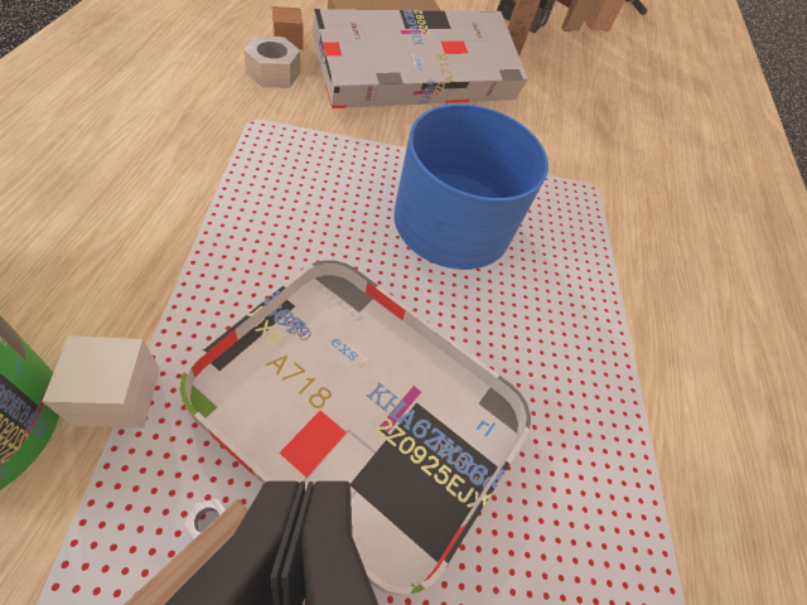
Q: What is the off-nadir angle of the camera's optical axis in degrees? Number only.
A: 34
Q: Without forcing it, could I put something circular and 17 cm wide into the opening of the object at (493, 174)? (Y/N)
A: N
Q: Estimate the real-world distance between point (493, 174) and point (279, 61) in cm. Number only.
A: 19
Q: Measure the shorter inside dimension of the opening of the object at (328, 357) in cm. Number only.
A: 11
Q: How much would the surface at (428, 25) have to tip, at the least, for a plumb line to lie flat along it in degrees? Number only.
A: 76
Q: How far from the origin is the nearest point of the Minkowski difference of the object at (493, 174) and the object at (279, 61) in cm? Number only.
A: 14
